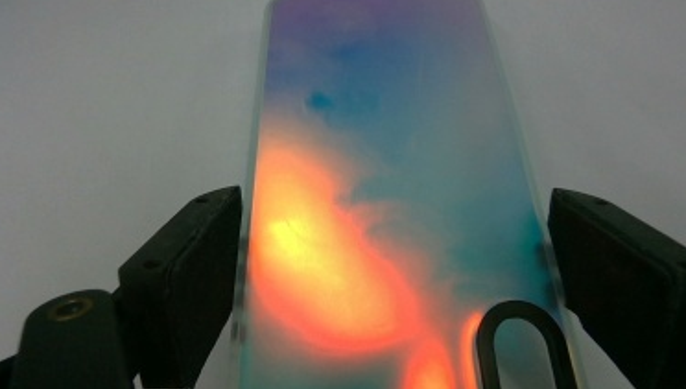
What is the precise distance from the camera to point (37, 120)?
144 millimetres

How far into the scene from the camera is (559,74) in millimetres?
142

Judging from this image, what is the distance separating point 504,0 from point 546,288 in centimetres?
12.5

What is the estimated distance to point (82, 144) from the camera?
140mm

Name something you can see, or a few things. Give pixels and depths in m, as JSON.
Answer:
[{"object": "slab", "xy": [384, 150], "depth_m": 0.094}]

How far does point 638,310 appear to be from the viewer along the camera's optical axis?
0.208ft

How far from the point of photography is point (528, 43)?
5.81 inches

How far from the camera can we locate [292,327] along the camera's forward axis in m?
0.080

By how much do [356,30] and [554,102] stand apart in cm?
7.6

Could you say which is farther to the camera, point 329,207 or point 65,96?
point 65,96

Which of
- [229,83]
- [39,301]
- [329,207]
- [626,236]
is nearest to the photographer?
[626,236]

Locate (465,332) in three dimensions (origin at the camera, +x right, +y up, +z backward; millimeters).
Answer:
(24, -27, -78)

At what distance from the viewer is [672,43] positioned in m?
0.145

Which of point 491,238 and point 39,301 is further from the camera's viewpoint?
point 39,301

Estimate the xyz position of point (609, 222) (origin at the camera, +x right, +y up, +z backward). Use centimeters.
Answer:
(4.8, -0.5, -7.0)

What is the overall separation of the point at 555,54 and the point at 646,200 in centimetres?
6.1

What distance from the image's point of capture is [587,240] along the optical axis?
0.073 meters
